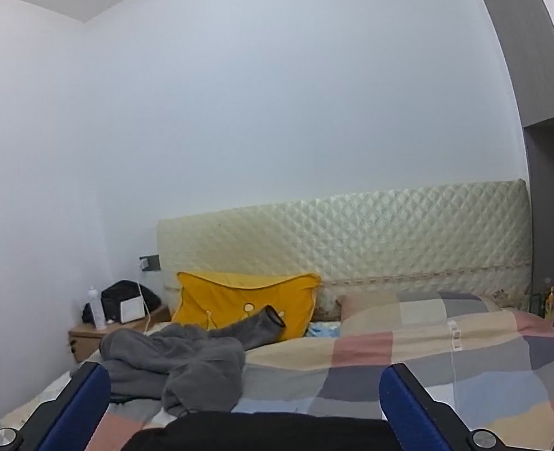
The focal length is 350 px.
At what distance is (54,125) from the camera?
1590 mm

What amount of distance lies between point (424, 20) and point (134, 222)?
6.086ft

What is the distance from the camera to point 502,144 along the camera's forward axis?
4.188ft

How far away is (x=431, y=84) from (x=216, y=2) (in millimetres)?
1165

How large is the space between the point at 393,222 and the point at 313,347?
637mm

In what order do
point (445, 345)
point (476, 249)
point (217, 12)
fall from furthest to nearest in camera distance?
point (217, 12), point (476, 249), point (445, 345)

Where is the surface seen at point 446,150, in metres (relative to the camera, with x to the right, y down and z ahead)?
(0.741, -0.340, 1.354)

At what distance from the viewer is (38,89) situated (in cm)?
147.1

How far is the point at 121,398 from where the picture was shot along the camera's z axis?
2.803 feet

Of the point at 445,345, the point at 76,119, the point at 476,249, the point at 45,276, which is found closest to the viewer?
the point at 445,345

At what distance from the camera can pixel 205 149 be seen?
1.665m

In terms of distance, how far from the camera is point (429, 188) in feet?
4.312

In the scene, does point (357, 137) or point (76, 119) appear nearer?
point (357, 137)

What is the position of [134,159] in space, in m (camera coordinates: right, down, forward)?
(-0.787, -0.386, 1.794)

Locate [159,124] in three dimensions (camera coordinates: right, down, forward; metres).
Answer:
(-0.617, -0.559, 1.731)

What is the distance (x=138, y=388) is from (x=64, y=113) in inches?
63.86

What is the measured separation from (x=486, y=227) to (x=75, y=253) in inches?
79.85

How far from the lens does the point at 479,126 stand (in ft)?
4.271

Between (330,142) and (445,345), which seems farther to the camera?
(330,142)

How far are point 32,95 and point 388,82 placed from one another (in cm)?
179.8

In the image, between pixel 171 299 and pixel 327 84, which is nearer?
pixel 327 84

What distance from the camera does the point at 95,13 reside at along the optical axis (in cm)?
171.9

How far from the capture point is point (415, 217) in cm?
133.3
